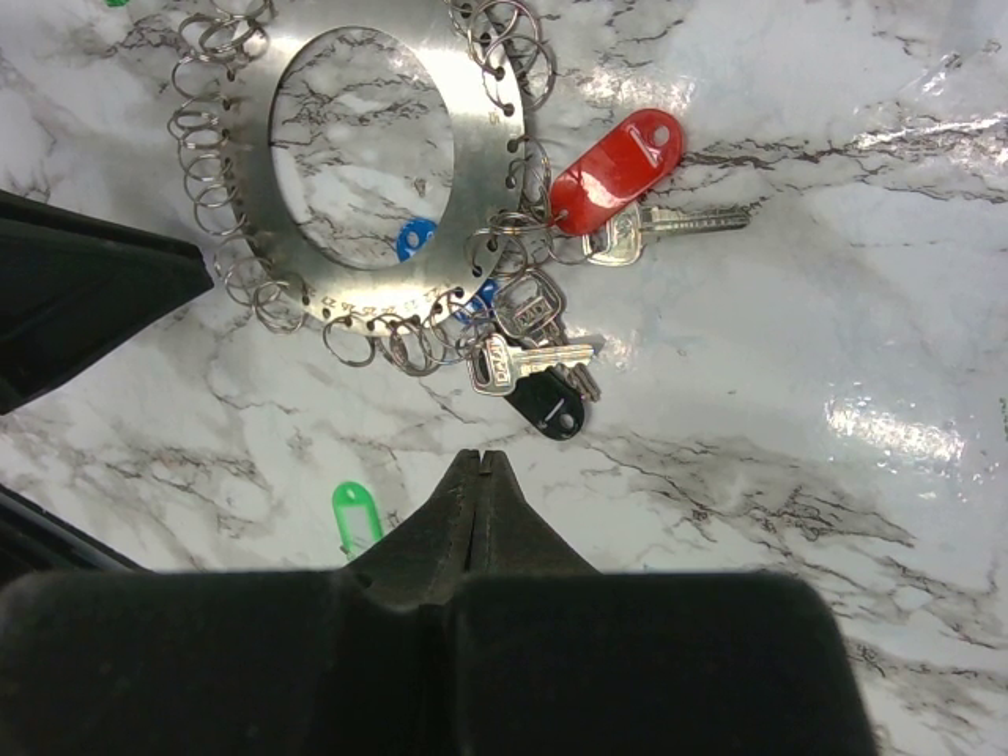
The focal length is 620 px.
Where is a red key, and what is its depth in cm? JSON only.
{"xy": [638, 153], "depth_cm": 19.1}
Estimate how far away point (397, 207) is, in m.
0.24
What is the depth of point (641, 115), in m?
0.19
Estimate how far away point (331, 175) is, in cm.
24.4
